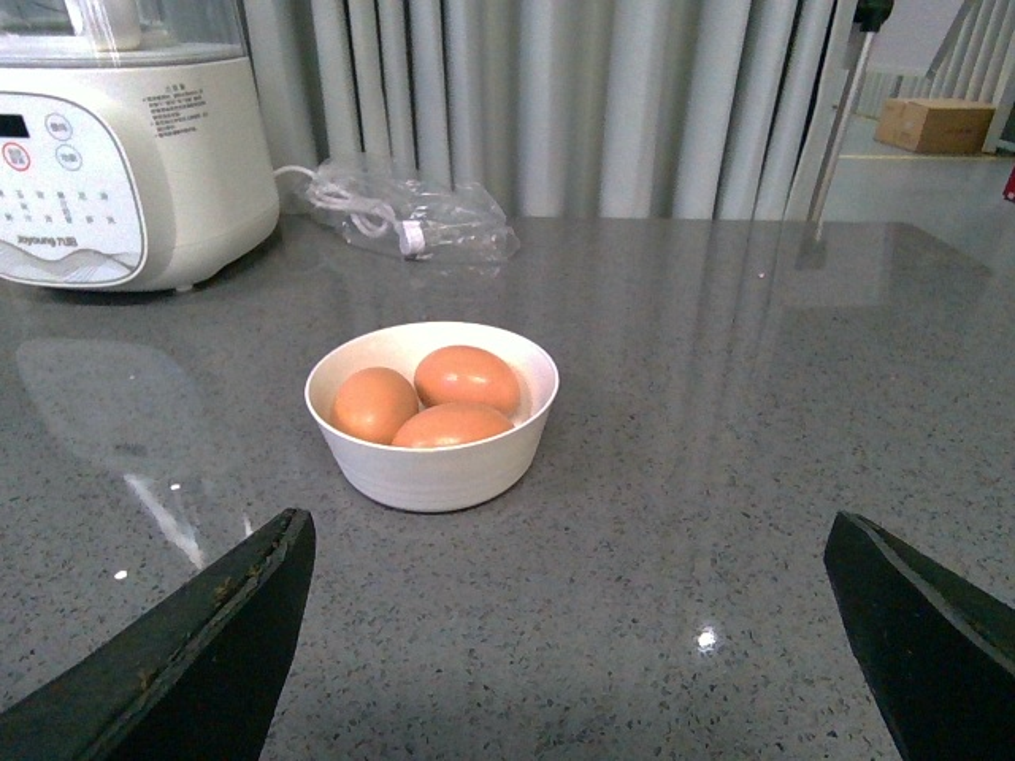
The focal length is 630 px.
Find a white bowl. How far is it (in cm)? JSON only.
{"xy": [460, 476], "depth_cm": 26.5}
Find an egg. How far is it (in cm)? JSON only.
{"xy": [452, 424], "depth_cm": 27.1}
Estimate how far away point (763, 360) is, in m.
0.416
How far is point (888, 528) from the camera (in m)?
0.280
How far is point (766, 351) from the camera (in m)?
0.427
